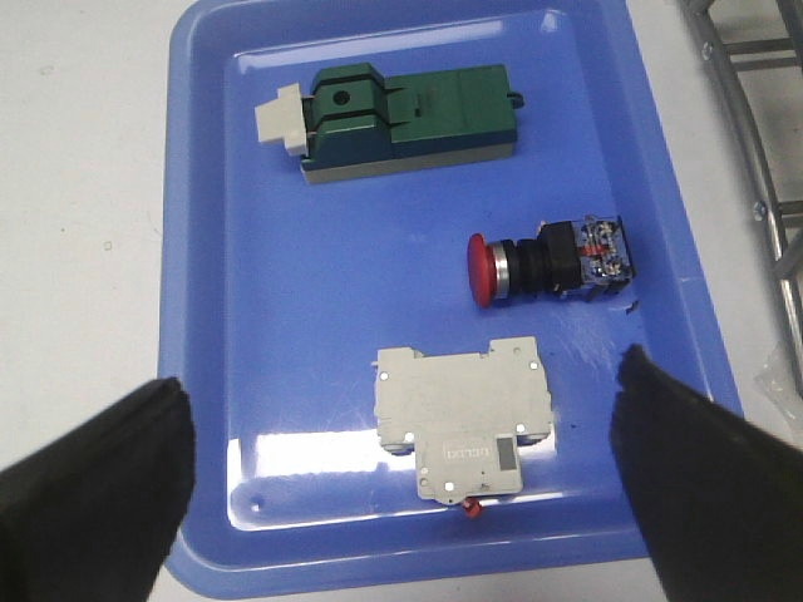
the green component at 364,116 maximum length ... 5 in.
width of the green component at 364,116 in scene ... 2 in.
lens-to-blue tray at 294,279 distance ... 13 in.
